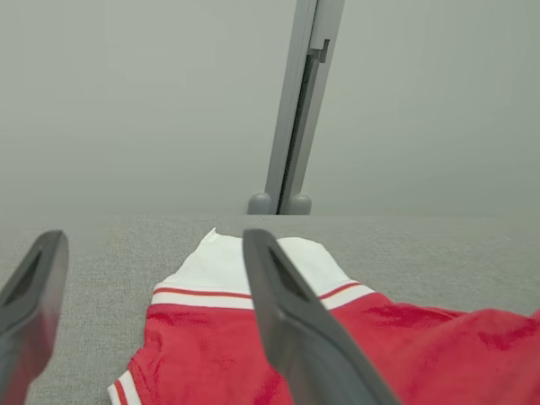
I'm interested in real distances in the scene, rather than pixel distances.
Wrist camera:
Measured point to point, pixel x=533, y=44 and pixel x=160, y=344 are eighty-one centimetres apart.
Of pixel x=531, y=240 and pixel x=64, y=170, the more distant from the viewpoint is pixel x=64, y=170.
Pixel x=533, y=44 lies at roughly eighty-two centimetres from the camera.
